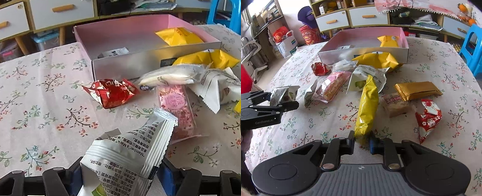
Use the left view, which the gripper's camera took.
The distance from the camera to the yellow packet located at (178, 36) exceeds that to the spot at (227, 181) by twenty-seven centimetres.
The 3D distance between the floral tablecloth located at (21, 104) and the yellow packet located at (178, 36) comes to thirty-one centimetres.
In this image, the depth of the blue stool located at (239, 10) is roughly eighty-eight centimetres.
